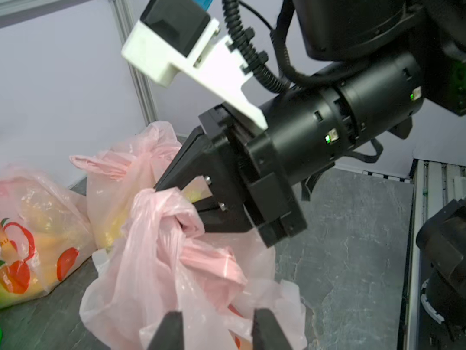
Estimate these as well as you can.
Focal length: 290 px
hmm, the plastic bag at pixel (125, 170)... left of my hand or right? Format: JSON

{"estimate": "left"}

Say the depth of the plastic bag at pixel (125, 170). (in centimetres) Format: JSON

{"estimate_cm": 47.3}

